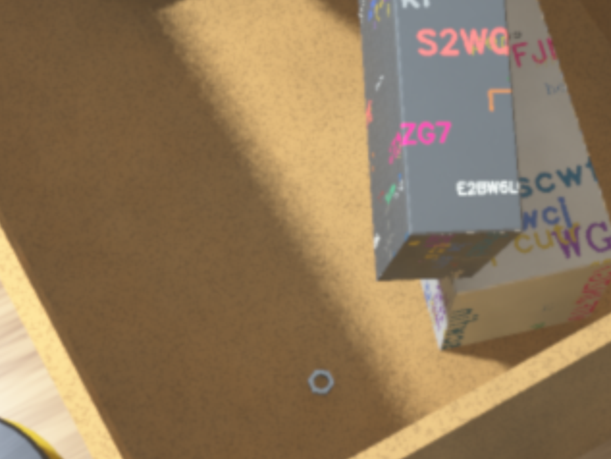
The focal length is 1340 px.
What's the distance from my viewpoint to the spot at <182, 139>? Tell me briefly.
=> 62.1 centimeters from the camera.
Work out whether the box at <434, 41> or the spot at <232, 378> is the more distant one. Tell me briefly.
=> The farther one is the spot at <232, 378>.
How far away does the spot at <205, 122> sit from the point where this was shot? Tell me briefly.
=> Roughly 62.4 centimeters from the viewpoint.
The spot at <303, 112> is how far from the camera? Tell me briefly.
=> Its depth is about 62.6 centimeters.
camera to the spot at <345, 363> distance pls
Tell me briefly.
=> Roughly 57.9 centimeters from the viewpoint.
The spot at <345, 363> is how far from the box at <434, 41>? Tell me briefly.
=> It comes to 18.6 centimeters.
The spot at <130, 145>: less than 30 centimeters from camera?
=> No.
